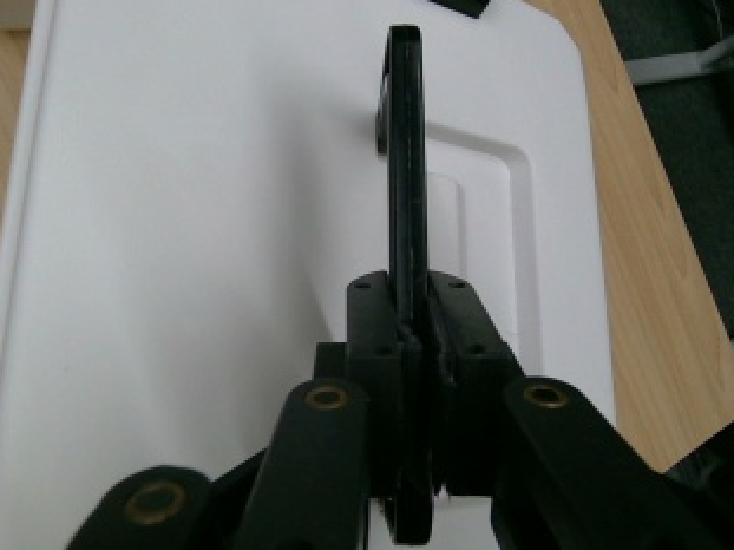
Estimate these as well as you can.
At what distance from the camera does the lid at (220, 232) appear (centimetres)? A rough figure will do. 18
Report the depth value at the thin handle at (402, 173). I need it in centimetres. A rough figure will do. 11
Depth of the surface at (692, 286) from the viewer (centimetres)? A rough figure will do. 38
Need depth of the surface at (371, 352) from the camera. I need it in centimetres. A rough figure will do. 8
In terms of distance from the camera, does the surface at (154, 293) exceed the surface at (683, 133)? No
Report the depth value at the surface at (730, 322). I need it in centimetres. A rough figure will do. 130
How much distance separates the camera from the surface at (525, 433) (centimetres)? A rough figure will do. 7
